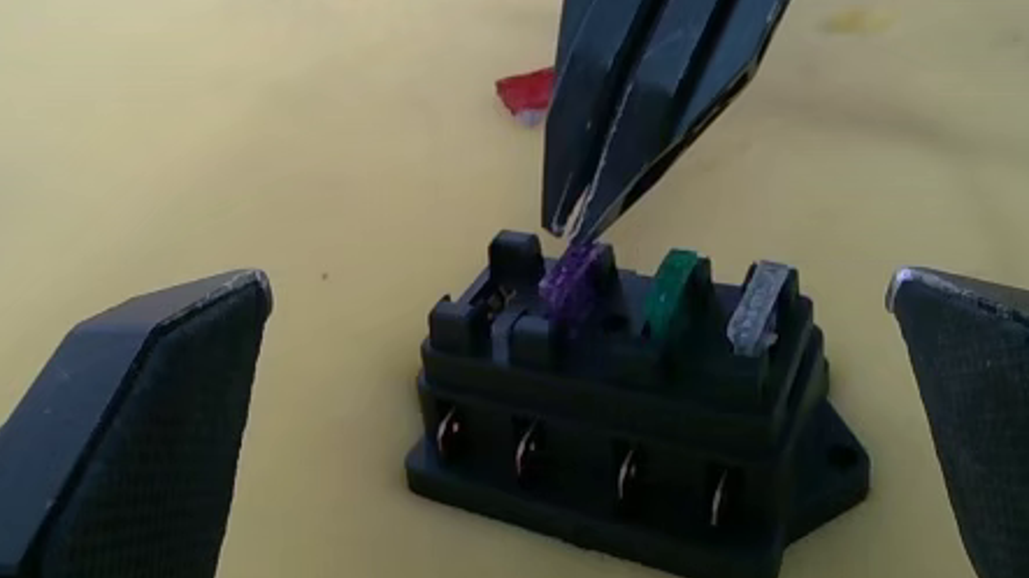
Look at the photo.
Tell me how wide the black fuse box is. Report lengths in mm. Roughly 49 mm.
How long is the black fuse box in reality (mm)? 74 mm or so.
